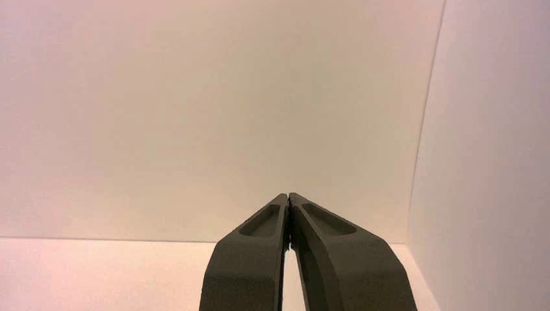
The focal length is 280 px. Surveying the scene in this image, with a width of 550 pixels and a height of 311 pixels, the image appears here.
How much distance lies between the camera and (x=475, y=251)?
1.448 feet

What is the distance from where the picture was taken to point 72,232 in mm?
701

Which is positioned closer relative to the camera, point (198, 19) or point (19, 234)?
point (198, 19)

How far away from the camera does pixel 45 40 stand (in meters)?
0.540

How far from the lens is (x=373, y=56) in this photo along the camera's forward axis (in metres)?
0.518

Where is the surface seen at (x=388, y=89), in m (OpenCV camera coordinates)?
(0.229, -0.133, 0.536)

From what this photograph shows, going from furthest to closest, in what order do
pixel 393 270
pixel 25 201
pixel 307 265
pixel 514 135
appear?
1. pixel 25 201
2. pixel 514 135
3. pixel 307 265
4. pixel 393 270

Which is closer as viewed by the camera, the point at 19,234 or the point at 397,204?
the point at 397,204

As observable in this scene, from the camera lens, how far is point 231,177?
24.10 inches

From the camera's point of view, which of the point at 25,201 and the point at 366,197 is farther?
the point at 25,201

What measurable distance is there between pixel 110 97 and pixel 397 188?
643 mm

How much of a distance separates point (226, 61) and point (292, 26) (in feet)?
0.454

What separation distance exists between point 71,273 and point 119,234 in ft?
0.400

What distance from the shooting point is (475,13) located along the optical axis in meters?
0.432

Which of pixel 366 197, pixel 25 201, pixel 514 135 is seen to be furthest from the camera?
pixel 25 201

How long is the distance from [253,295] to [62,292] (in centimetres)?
69.1

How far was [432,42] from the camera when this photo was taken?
1.685 feet

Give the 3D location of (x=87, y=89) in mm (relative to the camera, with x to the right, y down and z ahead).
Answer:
(-380, -140, 566)

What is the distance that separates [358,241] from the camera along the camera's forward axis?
82mm

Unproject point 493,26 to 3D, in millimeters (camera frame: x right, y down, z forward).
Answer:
(327, -191, 401)

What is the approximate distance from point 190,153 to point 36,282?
0.429 m

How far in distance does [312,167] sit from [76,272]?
0.573m

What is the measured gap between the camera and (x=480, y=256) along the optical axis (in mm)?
432
